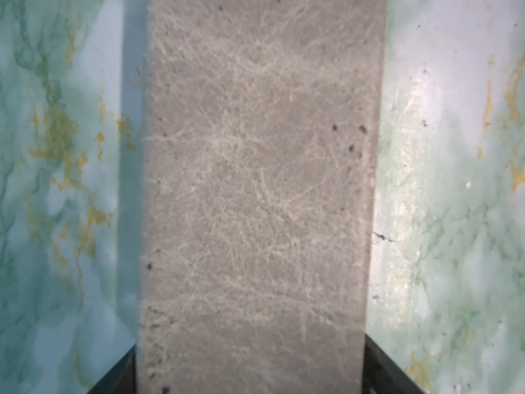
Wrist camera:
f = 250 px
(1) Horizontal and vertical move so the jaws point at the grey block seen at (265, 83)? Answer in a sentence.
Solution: You'd go 0.003 m right and 0.086 m up.
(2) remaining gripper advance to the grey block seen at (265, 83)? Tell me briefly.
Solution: Close to 0.006 m.
